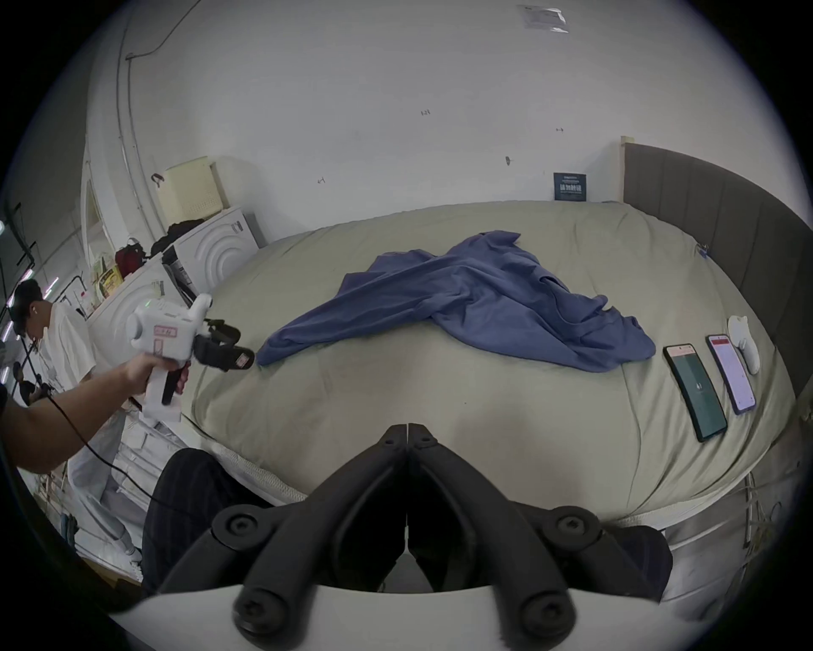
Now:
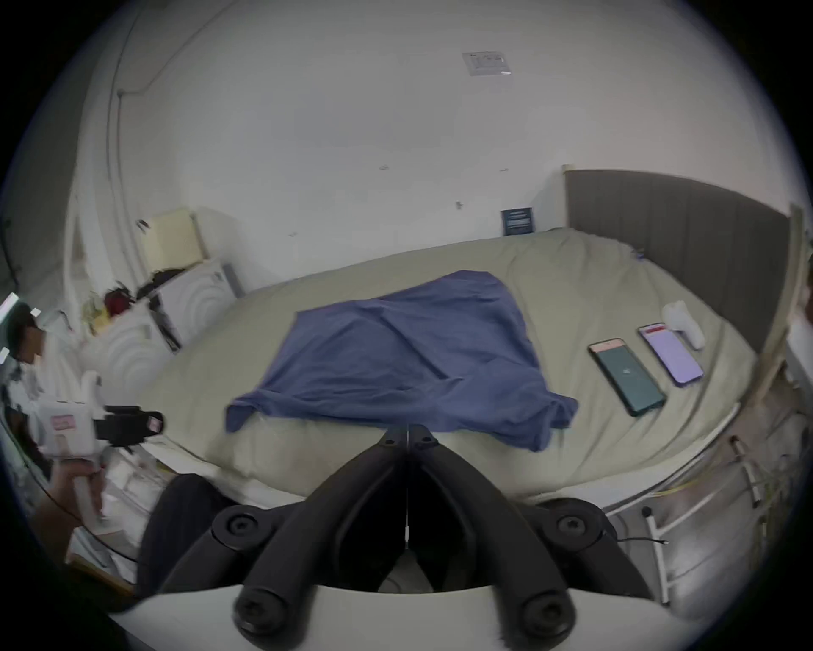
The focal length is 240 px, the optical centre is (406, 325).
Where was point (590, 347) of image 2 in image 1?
[666, 350]
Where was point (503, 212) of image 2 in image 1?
[555, 175]
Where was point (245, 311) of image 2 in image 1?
[268, 262]
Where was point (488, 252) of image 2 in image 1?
[541, 216]
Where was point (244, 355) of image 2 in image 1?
[260, 312]
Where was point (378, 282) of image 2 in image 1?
[417, 235]
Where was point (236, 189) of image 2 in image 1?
[259, 135]
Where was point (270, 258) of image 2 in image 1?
[295, 207]
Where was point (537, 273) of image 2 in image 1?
[602, 248]
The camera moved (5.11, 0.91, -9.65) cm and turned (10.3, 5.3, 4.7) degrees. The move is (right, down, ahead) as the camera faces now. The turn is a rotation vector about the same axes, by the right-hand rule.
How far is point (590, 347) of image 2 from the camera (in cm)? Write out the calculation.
Same point in image 1: (666, 350)
Lens distortion: too large to triangulate
Depth by eye ≈ 35.1 cm
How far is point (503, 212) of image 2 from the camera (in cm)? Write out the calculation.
Same point in image 1: (555, 175)
Lens distortion: too large to triangulate
Depth by eye ≈ 112.5 cm
